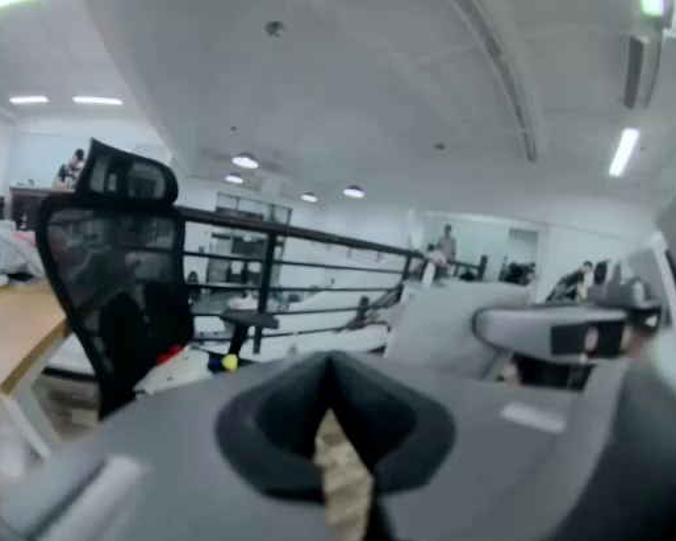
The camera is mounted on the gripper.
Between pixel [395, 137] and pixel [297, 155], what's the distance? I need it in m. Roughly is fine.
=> Looks like 2.5 meters.
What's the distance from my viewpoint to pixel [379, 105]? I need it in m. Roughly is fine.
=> About 2.7 meters.
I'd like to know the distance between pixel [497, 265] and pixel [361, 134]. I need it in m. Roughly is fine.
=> It comes to 4.5 meters.
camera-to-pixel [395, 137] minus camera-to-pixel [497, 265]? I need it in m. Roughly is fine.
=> -0.9 meters.
